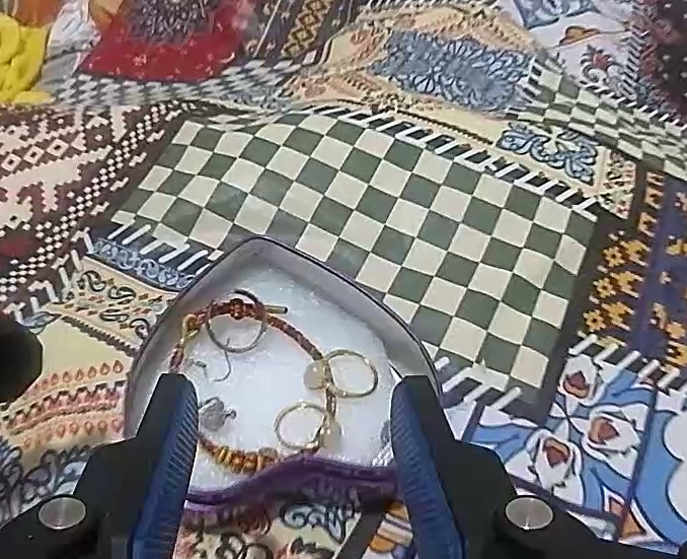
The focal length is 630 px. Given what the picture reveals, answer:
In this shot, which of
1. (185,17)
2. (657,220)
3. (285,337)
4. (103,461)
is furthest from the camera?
(185,17)

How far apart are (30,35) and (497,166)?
0.58m

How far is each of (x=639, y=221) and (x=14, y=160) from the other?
1.057 feet

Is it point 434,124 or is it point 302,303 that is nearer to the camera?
point 302,303

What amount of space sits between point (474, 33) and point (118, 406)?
0.37 meters

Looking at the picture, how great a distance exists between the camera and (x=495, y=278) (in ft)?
0.84

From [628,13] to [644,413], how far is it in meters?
0.47

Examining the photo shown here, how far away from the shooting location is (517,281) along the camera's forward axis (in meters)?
0.26

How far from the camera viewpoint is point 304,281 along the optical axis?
0.741 ft

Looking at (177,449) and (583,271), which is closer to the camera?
(177,449)

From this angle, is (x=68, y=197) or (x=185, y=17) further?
(x=185, y=17)

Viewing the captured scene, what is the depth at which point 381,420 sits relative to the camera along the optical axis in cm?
19.8

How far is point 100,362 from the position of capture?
225 mm

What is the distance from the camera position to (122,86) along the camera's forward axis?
1.684ft

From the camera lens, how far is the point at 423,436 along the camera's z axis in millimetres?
104

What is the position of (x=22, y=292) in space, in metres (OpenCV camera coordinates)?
(-0.146, 0.008, 0.260)

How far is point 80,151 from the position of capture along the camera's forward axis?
0.996ft

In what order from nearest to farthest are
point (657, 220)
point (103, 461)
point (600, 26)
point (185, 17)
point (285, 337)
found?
point (103, 461), point (285, 337), point (657, 220), point (600, 26), point (185, 17)

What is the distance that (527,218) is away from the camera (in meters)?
0.27

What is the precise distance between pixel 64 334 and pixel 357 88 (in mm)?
201

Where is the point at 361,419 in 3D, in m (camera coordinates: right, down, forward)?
(0.006, 0.045, 0.198)

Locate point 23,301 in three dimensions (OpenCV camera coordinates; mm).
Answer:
(-144, 12, 258)

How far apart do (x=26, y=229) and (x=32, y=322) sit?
0.207ft
